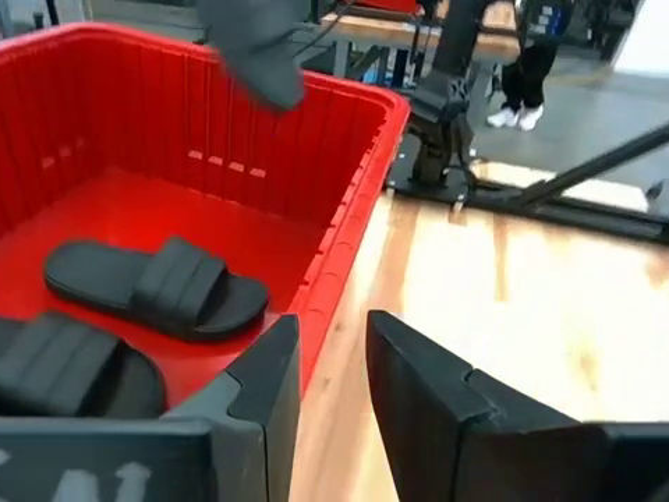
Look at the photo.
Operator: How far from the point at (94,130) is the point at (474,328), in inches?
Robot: 22.8 inches
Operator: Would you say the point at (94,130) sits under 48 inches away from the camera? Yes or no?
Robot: Yes
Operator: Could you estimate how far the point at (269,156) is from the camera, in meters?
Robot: 0.615 meters
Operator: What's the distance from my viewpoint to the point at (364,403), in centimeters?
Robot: 43.8 centimeters
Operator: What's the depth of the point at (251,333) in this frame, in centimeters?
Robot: 46.4 centimeters
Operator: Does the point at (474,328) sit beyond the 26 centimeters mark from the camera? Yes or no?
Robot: Yes
